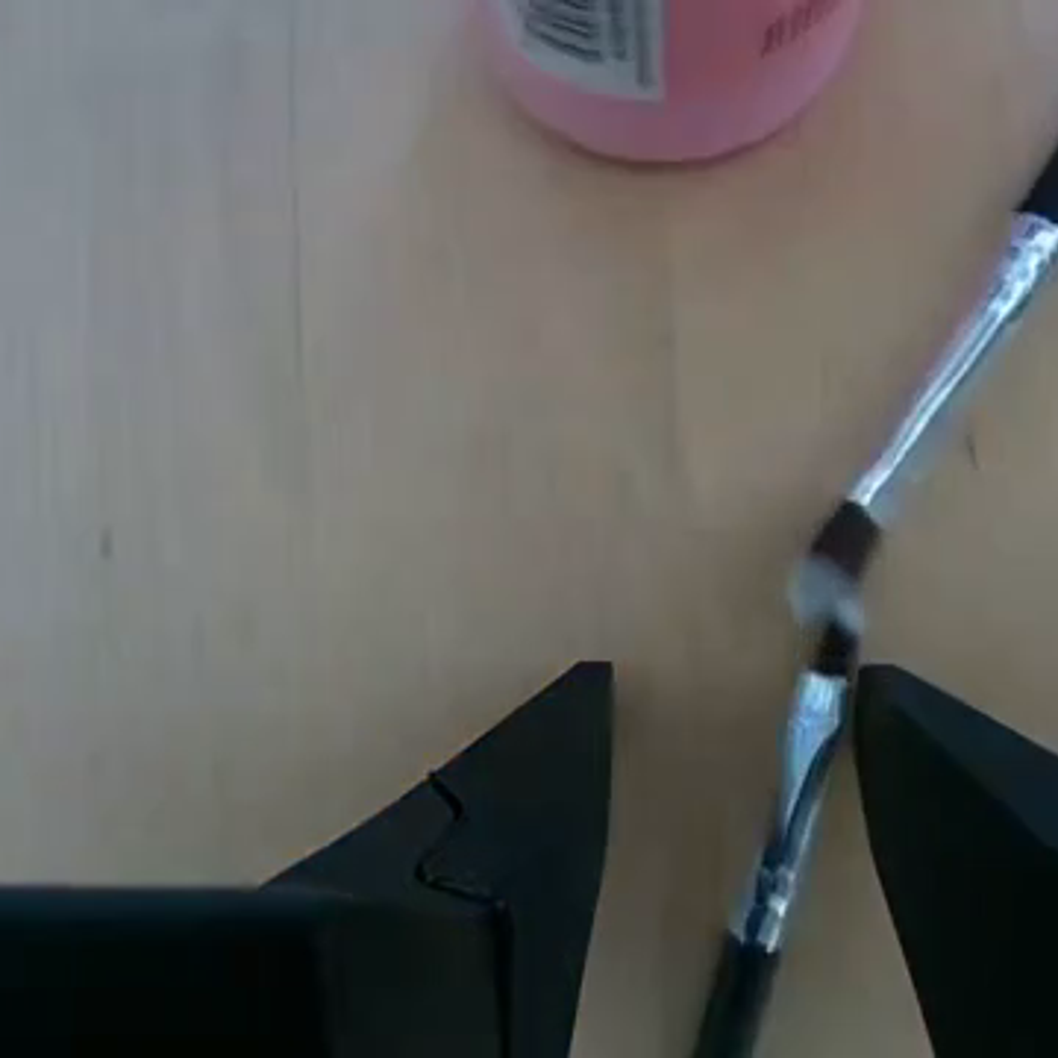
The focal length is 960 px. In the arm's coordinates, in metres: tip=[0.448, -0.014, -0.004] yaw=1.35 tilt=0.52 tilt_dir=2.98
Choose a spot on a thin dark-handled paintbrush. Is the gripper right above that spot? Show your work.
Thin dark-handled paintbrush: pixel (789, 809)
Spot straight below the gripper: (731, 704)
Offset right in the image ≈ 0.007 m
Offset up in the image ≈ -0.012 m
Image right, in the arm's axes = (cos(yaw), sin(yaw)) = (cos(1.35), sin(1.35)) = (0.219, 0.976)
Image up, in the arm's axes = (-sin(yaw), cos(yaw)) = (-0.976, 0.219)
Move = offset right × image right + offset up × image up = 0.007 × (0.219, 0.976) + (-0.012) × (-0.976, 0.219) = (0.013, 0.004) m
Target = tip + move = (0.448, -0.014) + (0.013, 0.004) = (0.461, -0.010) m
Distance to move = √(0.013² + 0.004²) = 0.014 m
Lined up (within 0.02 m)? 0.014 < 0.02, so yes
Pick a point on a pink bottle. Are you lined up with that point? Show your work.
Pink bottle: pixel (665, 69)
Spot straight below the gripper: (731, 704)
Offset right in the image ≈ -0.007 m
Offset up in the image ≈ 0.063 m
Image right, in the arm's axes = (cos(yaw), sin(yaw)) = (cos(1.35), sin(1.35)) = (0.219, 0.976)
Image up, in the arm's axes = (-sin(yaw), cos(yaw)) = (-0.976, 0.219)
Move = offset right × image right + offset up × image up = -0.007 × (0.219, 0.976) + 0.063 × (-0.976, 0.219) = (-0.063, 0.007) m
Target = tip + move = (0.448, -0.014) + (-0.063, 0.007) = (0.385, -0.007) m
Distance to move = √((-0.063)² + 0.007²) = 0.063 m
Lined up (within 0.02 m)? 0.063 ≥ 0.02, so no
